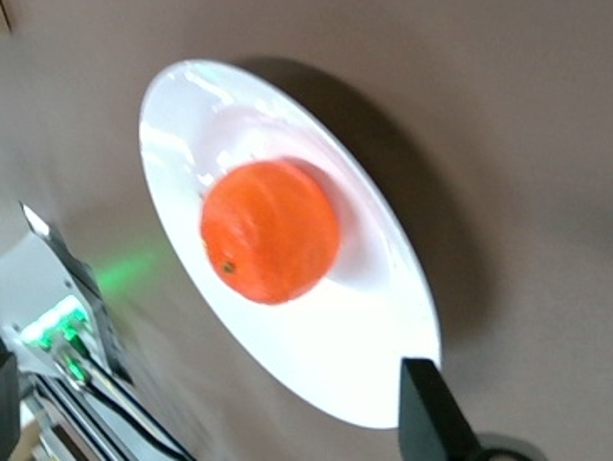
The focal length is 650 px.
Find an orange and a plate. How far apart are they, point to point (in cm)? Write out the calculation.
Orange: pixel (270, 223), depth ≈ 29.9 cm
Plate: pixel (337, 342), depth ≈ 35.3 cm
Gap across the image ≈ 8.2 cm
Depth gap = 35.3 - 29.9 = 5.4 cm
Distance = sqrt(gap across the image^2 + depth gap^2) = sqrt(8.2^2 + 5.4^2) = 9.8 cm
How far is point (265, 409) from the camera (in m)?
0.531
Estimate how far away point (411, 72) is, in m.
0.254
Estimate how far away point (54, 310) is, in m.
0.781
